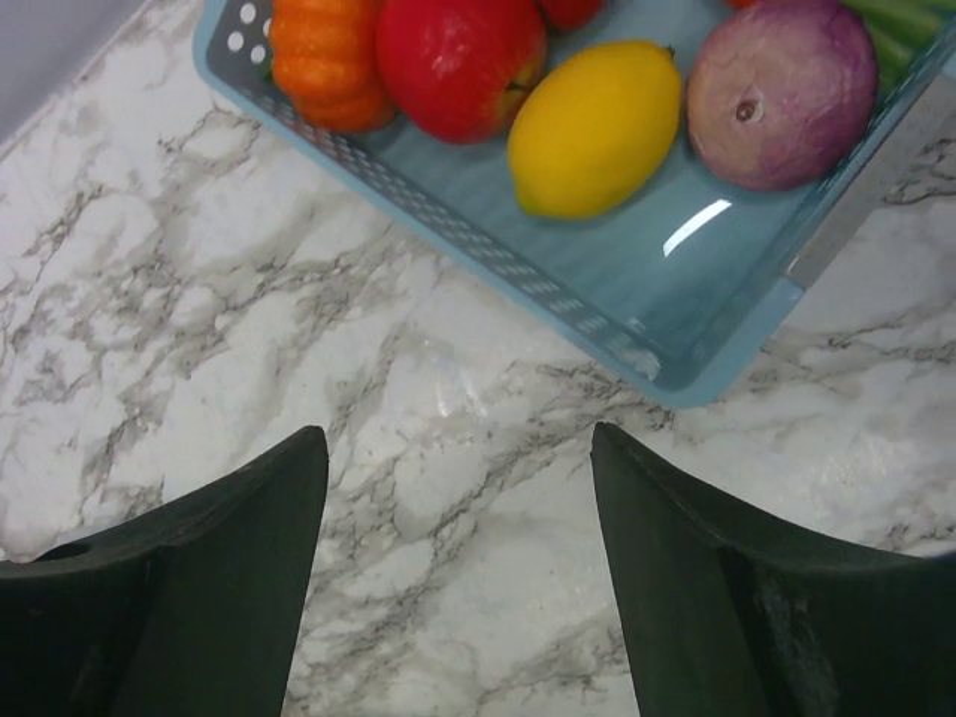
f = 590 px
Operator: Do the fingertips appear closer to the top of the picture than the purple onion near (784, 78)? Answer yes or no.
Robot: No.
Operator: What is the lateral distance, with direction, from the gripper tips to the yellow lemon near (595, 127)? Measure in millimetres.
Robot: 55 millimetres to the right to line up with the yellow lemon near (595, 127).
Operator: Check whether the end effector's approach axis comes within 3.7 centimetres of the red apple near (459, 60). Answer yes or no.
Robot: Yes
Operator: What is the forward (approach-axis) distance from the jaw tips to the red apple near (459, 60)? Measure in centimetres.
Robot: Roughly 18.1 centimetres ahead of the tips.
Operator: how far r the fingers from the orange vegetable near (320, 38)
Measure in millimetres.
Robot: It measures 220 millimetres.
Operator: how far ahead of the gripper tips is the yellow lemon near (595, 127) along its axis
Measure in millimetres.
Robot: About 154 millimetres, forward only.
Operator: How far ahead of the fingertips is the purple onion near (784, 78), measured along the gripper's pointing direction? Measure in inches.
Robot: 5.6 inches more.
